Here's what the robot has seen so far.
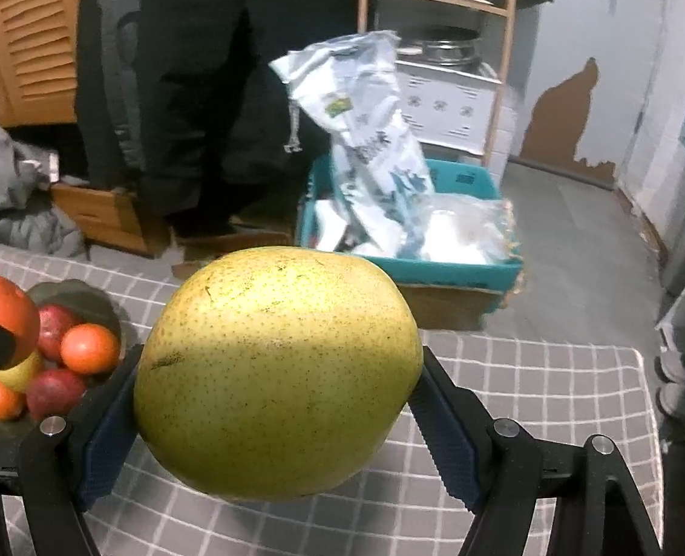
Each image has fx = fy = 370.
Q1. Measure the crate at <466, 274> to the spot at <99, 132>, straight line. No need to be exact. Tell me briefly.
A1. Estimated: 0.70 meters.

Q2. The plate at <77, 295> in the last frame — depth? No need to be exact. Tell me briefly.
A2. Estimated at 0.39 meters.

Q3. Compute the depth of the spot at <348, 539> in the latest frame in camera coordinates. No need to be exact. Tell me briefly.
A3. Approximately 0.28 meters.

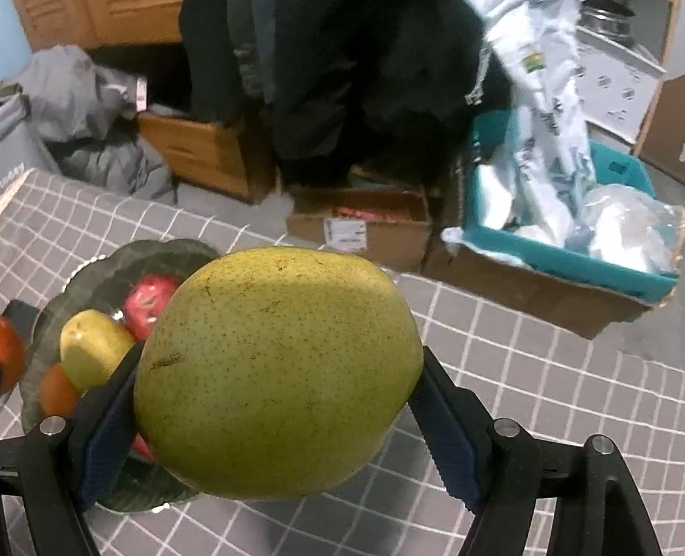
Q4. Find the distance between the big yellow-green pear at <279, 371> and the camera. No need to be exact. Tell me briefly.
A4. Roughly 0.08 meters.

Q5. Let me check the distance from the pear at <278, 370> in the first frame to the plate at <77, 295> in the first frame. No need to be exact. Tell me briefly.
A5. Estimated: 0.45 meters.

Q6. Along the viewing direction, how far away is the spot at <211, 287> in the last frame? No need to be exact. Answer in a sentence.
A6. I'd estimate 0.08 meters.

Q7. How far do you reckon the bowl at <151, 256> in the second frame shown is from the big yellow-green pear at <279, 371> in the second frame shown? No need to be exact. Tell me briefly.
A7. Somewhere around 0.32 meters.

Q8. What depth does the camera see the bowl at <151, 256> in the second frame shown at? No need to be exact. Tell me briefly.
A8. 0.34 meters or so.

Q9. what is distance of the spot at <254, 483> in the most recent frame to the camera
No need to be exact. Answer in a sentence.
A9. It's roughly 0.08 meters from the lens.

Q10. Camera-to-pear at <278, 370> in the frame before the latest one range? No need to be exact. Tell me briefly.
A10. Roughly 0.08 meters from the viewpoint.

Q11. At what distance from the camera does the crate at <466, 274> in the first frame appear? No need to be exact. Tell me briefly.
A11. Somewhere near 0.54 meters.

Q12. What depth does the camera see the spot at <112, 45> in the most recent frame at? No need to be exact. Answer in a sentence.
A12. I'd say 0.61 meters.

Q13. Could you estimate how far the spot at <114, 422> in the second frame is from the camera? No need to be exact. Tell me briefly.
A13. About 0.07 meters.

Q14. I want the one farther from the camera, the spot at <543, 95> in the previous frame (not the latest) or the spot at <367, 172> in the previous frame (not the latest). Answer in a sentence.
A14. The more distant is the spot at <543, 95> in the previous frame (not the latest).

